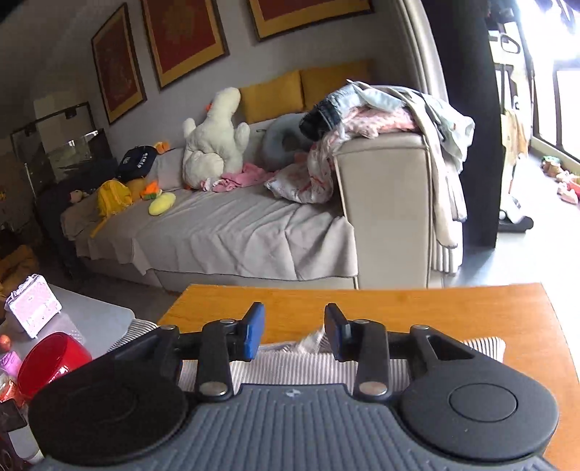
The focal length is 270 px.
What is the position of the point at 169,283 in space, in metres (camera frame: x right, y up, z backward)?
(-0.654, -0.199, -1.323)

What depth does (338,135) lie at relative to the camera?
0.662 metres

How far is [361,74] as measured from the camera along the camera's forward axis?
1136mm

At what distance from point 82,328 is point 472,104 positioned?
1599 mm

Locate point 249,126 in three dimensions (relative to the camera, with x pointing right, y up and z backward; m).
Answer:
(-0.229, 0.626, -1.312)

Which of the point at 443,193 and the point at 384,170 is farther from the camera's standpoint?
the point at 443,193

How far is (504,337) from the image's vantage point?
22.3 cm

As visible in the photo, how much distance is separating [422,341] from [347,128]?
0.668m

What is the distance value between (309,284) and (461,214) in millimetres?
638

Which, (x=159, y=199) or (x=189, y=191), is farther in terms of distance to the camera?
(x=189, y=191)

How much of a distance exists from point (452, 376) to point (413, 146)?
2.053 feet

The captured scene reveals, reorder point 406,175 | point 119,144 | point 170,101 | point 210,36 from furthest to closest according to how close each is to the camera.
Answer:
point 119,144 → point 170,101 → point 210,36 → point 406,175

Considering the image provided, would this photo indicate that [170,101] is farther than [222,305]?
Yes

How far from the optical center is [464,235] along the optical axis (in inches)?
42.21

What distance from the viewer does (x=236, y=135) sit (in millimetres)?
1282

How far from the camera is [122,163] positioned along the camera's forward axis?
1.748 m

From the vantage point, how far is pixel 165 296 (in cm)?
139.5

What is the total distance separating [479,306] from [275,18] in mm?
1649

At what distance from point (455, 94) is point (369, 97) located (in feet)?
1.706

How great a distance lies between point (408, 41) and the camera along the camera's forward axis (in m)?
0.695

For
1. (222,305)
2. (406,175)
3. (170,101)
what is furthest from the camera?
(170,101)

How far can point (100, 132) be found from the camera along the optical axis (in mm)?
2115

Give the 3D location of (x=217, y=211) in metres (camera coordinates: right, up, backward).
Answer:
(-0.309, 0.142, -1.068)
